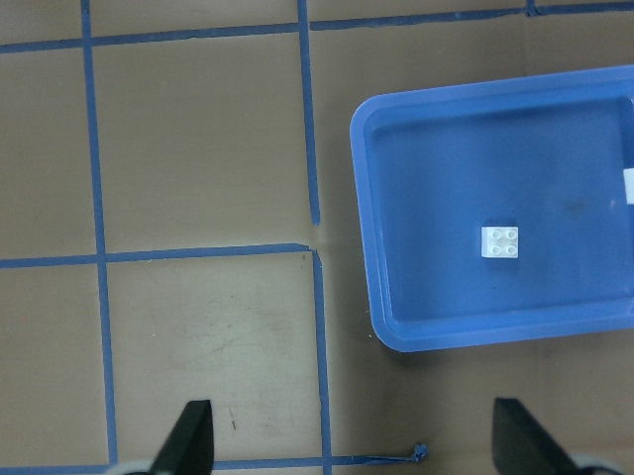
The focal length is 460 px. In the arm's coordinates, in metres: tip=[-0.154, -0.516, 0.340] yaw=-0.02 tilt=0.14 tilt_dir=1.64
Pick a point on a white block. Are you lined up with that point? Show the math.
White block: at (500, 239)
Where the gripper would land: (337, 299)
Gap right in the picture ≈ 0.172 m
Gap up in the picture ≈ 0.062 m
Picture right, in the arm's axes = (cos(yaw), sin(yaw)) = (cos(-0.02), sin(-0.02)) = (1.000, -0.020)
Picture up, in the arm's axes = (-sin(yaw), cos(yaw)) = (0.020, 1.000)
Move = gap right · picture right + gap up · picture up = 0.172 · (1.000, -0.020) + 0.062 · (0.020, 1.000) = (0.173, 0.059) m
Target = tip + move = (-0.154, -0.516) + (0.173, 0.059) = (0.019, -0.457) m
Distance to move = √(0.173² + 0.059²) = 0.183 m
Lined up (within 0.02 m)? 0.183 ≥ 0.02, so no
